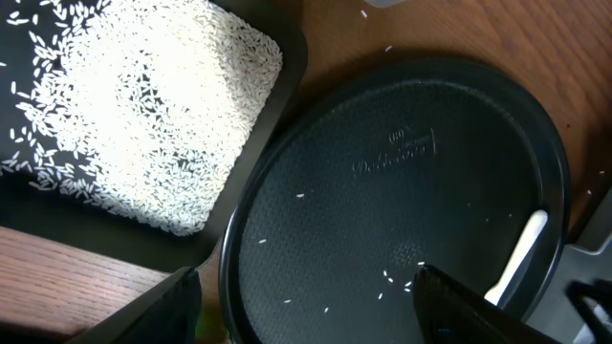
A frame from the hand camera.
What is the Euclidean distance between pixel (136, 219) and the shallow black tray at (116, 234) in m? Digits only.
0.018

Work out how far pixel (52, 28) is from the camera's viewpoint. [m] Digits only.
0.189

Guess how far pixel (125, 124) is from the lens. [m] Digits only.
0.211

For my depth test, please say which of pixel (491, 247) and the shallow black tray at (116, 234) is the farther object.
pixel (491, 247)

Which has the lower depth value, pixel (270, 117) or pixel (546, 90)?
pixel (270, 117)

Quick one: pixel (136, 219) nearer the lens than pixel (557, 223)? Write 1 for yes and 0 for no.
1

